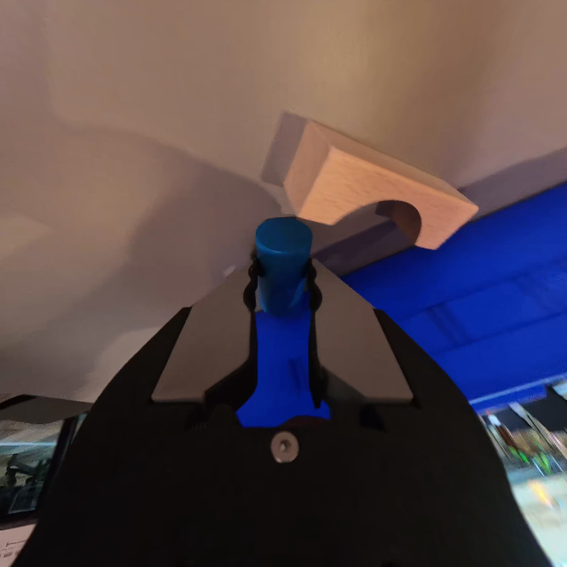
* **proximity winner the blue cylinder pillar @ (283, 260) vs the wooden arch block @ (362, 187):** the wooden arch block
* **the point at (371, 95) vs the point at (132, 377) nearer camera:** the point at (132, 377)
* **lens-to-blue bin @ (460, 291) distance:** 14.3 centimetres
* **estimated depth of the point at (210, 169):** 10.6 centimetres
* **farther target (the point at (202, 95), the point at (557, 85)):** the point at (557, 85)
* **the point at (13, 501) z distance from camera:** 282.6 centimetres
